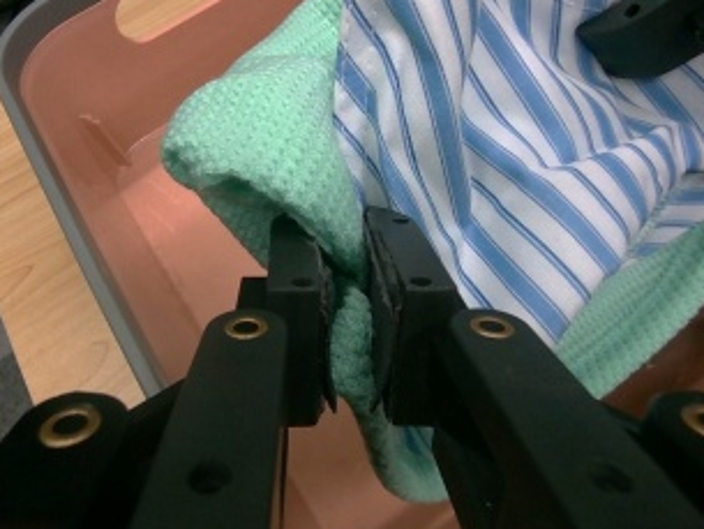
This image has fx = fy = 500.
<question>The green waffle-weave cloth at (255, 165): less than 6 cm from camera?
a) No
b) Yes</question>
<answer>a</answer>
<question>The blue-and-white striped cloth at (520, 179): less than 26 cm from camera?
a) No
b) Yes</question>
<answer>b</answer>
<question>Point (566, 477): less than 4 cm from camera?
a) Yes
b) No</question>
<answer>b</answer>
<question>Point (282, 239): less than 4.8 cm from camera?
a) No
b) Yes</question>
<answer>a</answer>
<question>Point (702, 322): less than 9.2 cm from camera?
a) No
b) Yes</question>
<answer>a</answer>
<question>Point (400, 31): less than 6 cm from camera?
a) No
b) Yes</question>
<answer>a</answer>
